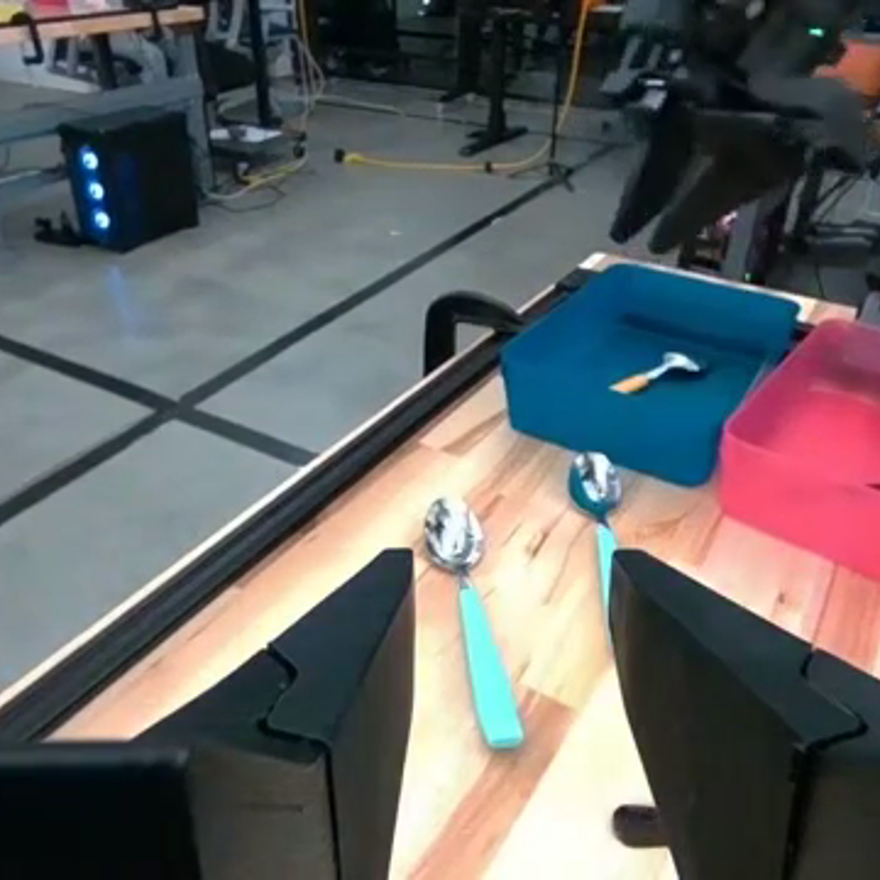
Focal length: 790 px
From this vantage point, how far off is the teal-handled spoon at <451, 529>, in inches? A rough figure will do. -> Roughly 21 inches from the viewpoint.
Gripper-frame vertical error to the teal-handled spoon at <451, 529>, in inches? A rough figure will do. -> The gripper should go 7 inches down.
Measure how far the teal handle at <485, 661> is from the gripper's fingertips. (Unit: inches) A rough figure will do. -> That's about 13 inches.
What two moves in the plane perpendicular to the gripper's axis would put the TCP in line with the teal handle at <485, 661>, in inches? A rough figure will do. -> Move 1 inch right and 8 inches down.
